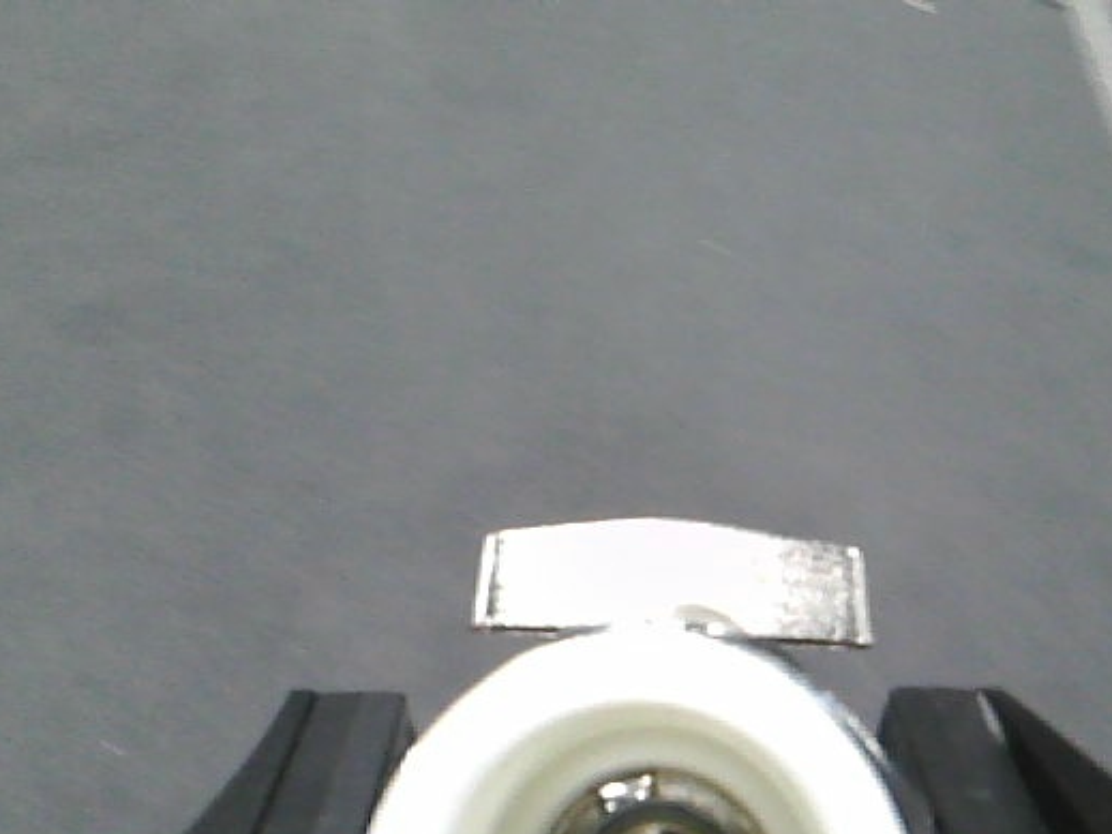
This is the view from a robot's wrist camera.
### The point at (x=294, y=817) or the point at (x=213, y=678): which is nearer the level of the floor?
point at (x=213, y=678)

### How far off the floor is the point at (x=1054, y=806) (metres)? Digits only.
0.333

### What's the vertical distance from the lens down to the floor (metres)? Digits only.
0.424

